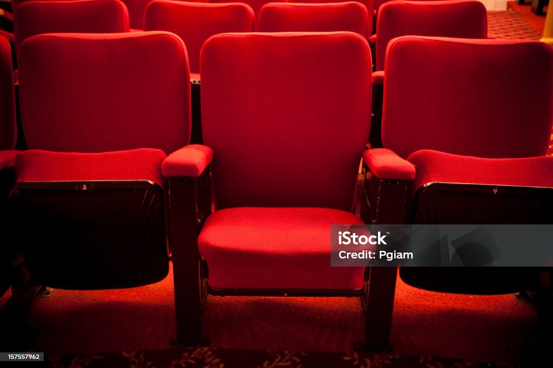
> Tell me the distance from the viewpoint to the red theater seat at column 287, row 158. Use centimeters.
169.1
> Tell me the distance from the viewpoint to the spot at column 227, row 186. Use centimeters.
172.1
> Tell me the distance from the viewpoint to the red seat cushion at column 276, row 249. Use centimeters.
137.6
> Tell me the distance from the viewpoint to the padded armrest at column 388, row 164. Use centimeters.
136.6
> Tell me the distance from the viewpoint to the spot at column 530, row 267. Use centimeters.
142.6
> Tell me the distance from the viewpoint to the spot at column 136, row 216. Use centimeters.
142.2
